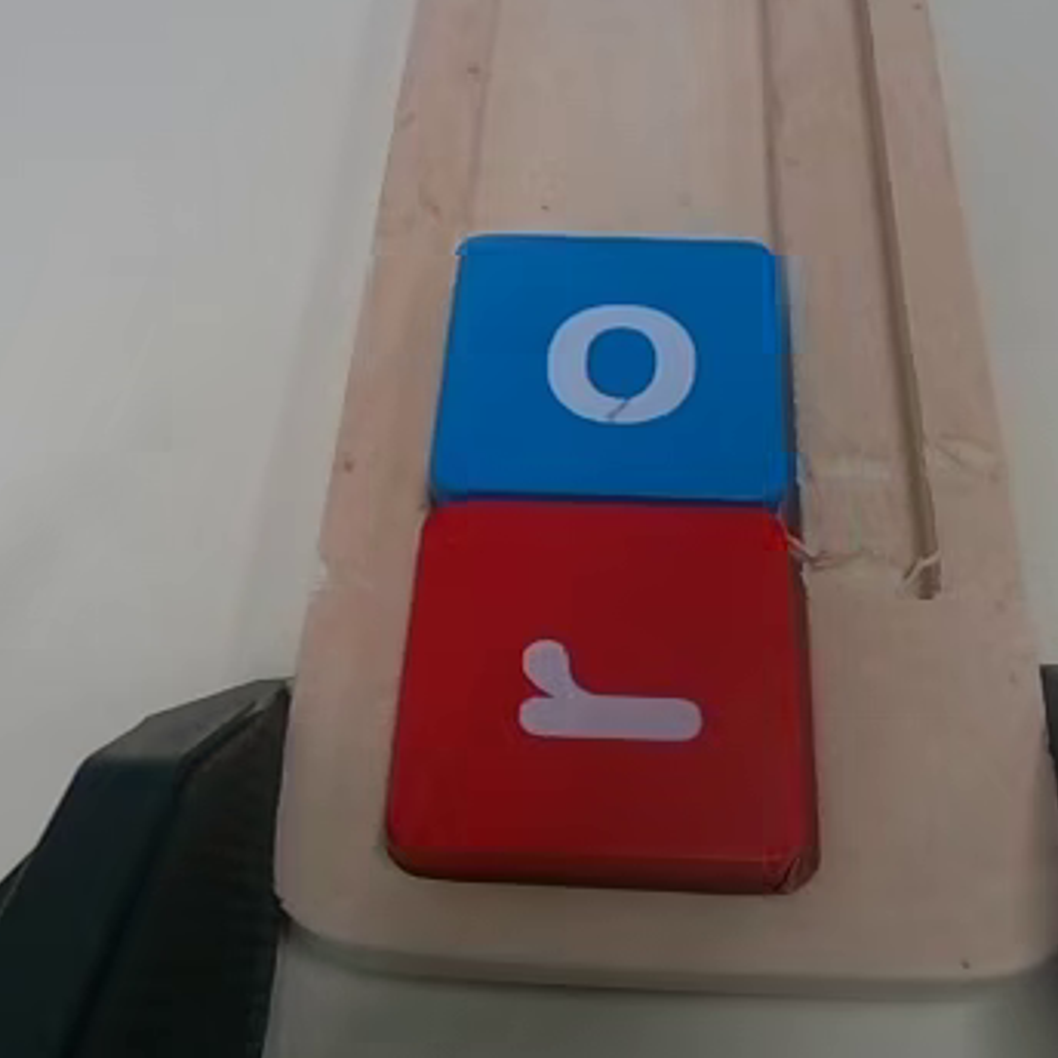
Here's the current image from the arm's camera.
The blue letter block measures 1.2 in across.
